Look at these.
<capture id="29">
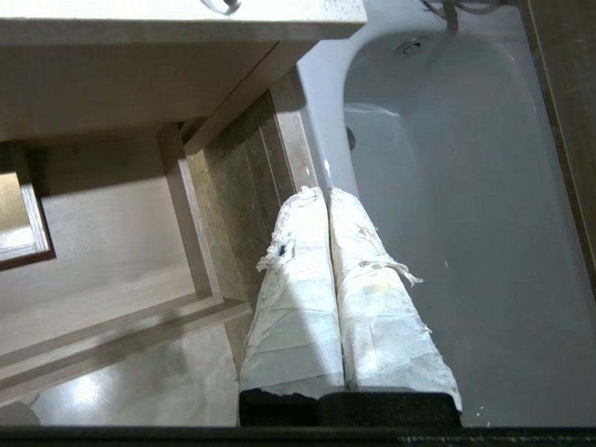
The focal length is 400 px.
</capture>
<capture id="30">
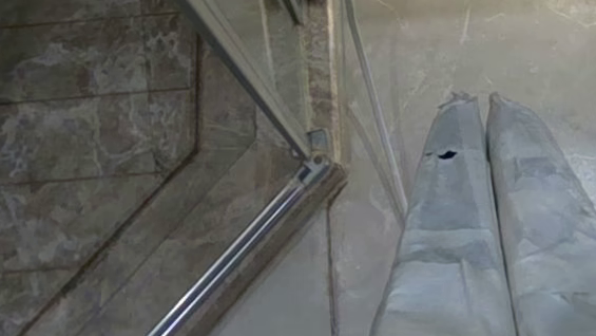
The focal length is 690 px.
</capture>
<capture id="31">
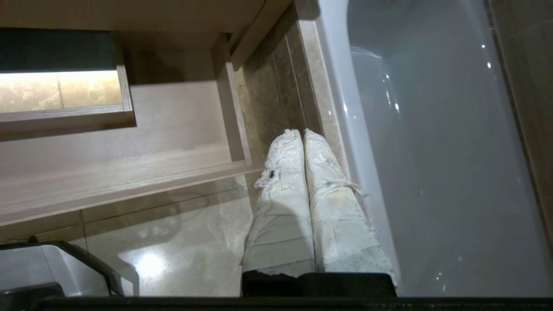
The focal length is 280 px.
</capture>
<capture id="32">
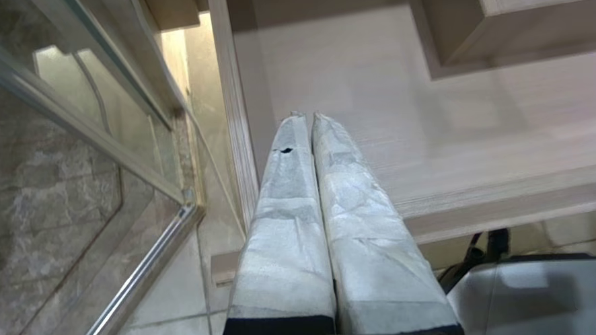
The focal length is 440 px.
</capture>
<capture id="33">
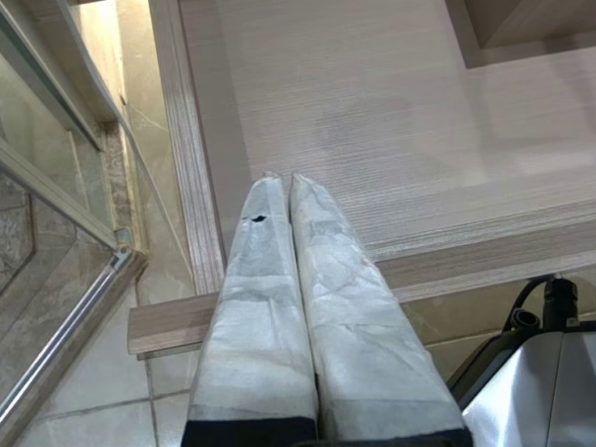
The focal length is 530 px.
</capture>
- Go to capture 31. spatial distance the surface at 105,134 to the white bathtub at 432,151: 1193 mm
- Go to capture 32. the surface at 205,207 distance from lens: 716 mm
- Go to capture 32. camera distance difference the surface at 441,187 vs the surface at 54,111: 228 mm
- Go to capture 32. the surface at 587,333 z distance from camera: 491 mm
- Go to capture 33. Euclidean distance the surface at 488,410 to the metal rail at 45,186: 364 mm
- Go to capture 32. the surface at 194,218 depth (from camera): 695 mm
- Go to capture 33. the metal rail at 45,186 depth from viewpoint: 370 mm
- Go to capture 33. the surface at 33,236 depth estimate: 603 mm
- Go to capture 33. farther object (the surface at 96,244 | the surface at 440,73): the surface at 96,244
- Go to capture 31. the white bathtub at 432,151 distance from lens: 1175 mm
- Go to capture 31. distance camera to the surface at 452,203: 1151 mm
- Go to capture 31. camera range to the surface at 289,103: 754 mm
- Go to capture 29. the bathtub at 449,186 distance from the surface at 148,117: 944 mm
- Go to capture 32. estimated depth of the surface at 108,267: 648 mm
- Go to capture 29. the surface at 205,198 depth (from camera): 1061 mm
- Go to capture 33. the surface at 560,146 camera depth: 446 mm
